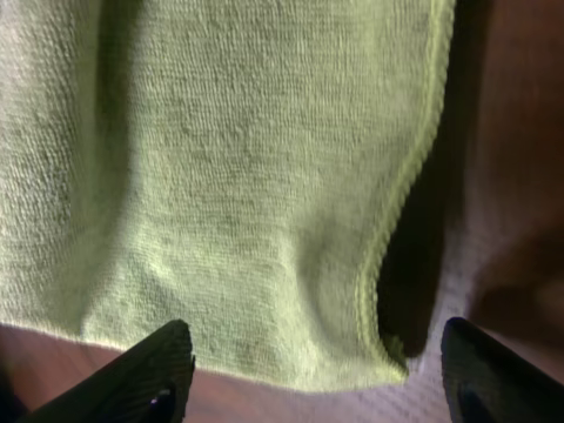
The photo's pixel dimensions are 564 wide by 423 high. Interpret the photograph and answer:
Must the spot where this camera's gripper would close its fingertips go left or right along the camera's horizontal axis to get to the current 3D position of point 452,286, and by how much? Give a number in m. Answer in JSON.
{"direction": "right", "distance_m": 0.038}

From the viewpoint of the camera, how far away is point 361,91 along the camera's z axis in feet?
0.32

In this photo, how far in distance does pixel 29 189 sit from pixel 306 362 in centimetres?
9.5

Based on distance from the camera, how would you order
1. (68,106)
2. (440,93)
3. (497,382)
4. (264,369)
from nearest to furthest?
(497,382) < (440,93) < (68,106) < (264,369)

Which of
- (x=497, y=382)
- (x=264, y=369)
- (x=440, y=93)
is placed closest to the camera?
(x=497, y=382)

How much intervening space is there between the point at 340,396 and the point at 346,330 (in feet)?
0.14

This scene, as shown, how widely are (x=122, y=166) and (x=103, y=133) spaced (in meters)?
0.01

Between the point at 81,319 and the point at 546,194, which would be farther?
the point at 81,319

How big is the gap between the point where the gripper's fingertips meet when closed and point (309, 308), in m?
0.02

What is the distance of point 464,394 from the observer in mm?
80

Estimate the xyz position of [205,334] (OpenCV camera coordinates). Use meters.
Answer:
(-0.028, 0.045, 0.143)

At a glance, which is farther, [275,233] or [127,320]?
[127,320]

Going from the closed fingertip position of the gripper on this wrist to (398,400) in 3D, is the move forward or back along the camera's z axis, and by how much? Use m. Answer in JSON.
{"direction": "forward", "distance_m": 0.022}

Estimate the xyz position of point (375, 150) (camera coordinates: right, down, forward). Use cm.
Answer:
(2.4, -1.6, 9.8)

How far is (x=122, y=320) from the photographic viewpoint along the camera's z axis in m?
0.15

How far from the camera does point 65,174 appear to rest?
0.373 ft

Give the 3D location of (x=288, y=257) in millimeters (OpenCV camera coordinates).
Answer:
(2, 14, 118)

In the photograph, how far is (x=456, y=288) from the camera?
0.10 metres

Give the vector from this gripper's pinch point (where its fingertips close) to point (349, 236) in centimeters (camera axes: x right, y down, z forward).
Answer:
(1.1, -2.8, 0.5)

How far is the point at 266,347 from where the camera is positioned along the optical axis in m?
0.13

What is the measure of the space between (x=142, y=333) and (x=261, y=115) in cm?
9.3

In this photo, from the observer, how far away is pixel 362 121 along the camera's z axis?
0.328 feet

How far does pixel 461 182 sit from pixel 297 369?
76 millimetres

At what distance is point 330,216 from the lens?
0.347 feet

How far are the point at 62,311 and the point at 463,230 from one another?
13.6cm

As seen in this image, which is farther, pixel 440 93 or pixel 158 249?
pixel 158 249

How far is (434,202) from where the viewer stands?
96mm
